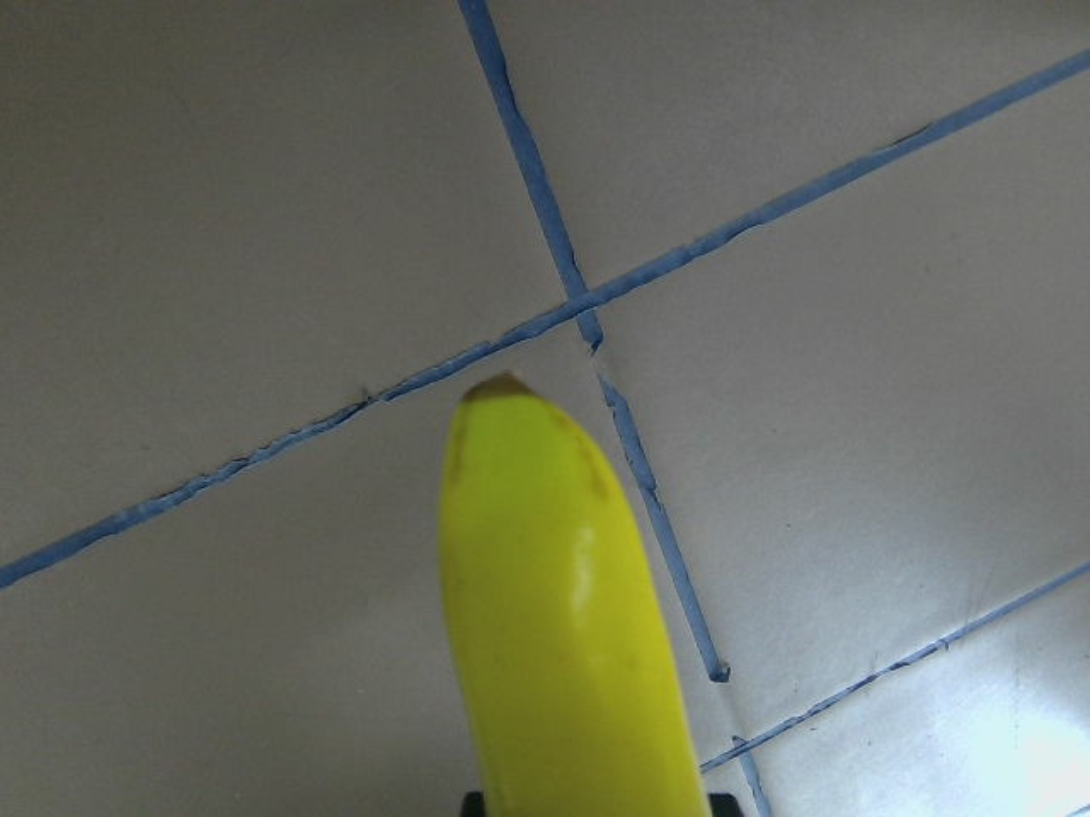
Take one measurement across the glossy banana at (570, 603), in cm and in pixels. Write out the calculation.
Real size ≈ 4.1 cm
Opposite edges: (449, 632), (651, 584)
Size in the image = √((651 - 449)² + (632 - 584)²) = 208 px
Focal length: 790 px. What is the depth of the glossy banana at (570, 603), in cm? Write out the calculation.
Depth = focal length · real size / size in the image = 790 · 4.1 / 208 = 15.6 cm
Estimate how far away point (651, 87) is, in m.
0.339
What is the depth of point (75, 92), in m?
0.279
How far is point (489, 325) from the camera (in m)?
0.369
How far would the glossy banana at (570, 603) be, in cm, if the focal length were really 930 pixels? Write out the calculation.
Depth = focal length · real size / size in the image = 930 · 4.1 / 208 = 18.3 cm
